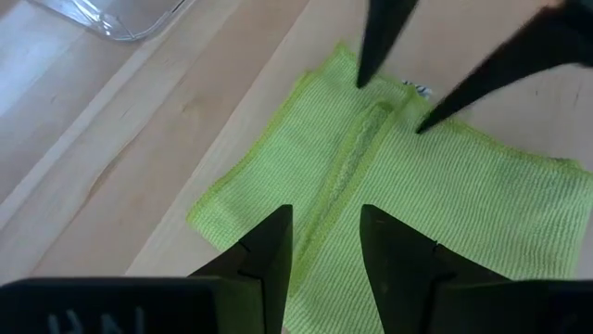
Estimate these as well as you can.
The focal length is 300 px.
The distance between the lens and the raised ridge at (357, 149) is nineteen centimetres.
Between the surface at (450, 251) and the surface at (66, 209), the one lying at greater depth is the surface at (66, 209).
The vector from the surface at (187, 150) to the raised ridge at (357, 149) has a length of eleven centimetres.
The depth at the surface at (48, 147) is twenty centimetres.
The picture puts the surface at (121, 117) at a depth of twenty centimetres.
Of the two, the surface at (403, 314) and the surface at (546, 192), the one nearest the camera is the surface at (403, 314).
